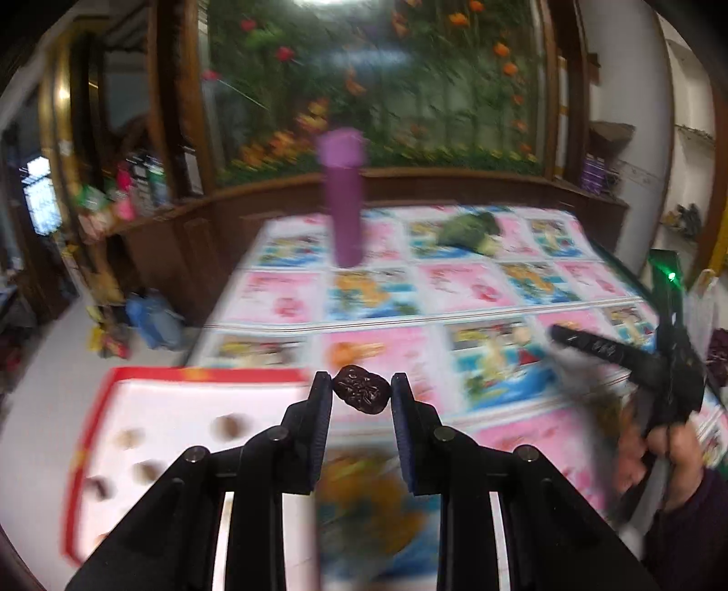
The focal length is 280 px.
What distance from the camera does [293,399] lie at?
26.3 cm

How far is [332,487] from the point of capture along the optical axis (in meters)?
0.20

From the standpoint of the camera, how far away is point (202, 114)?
95.1cm

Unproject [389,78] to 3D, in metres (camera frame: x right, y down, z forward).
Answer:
(0.129, -1.040, 0.957)

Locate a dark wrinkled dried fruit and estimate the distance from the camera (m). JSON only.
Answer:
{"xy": [362, 397], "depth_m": 0.114}

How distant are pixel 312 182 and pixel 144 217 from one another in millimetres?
964

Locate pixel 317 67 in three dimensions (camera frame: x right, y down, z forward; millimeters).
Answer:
(-196, -1072, 901)

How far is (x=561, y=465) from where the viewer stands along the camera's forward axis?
18.0 centimetres

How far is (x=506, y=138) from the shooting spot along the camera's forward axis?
112.0cm

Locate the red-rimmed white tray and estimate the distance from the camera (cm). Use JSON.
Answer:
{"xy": [137, 423], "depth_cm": 21.7}

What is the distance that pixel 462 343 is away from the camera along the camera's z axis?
0.32 metres

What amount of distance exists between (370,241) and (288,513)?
473mm

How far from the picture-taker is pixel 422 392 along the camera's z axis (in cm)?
27.1

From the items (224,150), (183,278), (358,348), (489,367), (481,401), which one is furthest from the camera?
(183,278)

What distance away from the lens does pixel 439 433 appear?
78 millimetres

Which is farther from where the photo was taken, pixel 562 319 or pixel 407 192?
pixel 407 192

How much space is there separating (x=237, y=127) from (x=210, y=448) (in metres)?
1.41

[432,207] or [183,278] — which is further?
[183,278]

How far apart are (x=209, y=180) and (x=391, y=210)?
1.09 meters
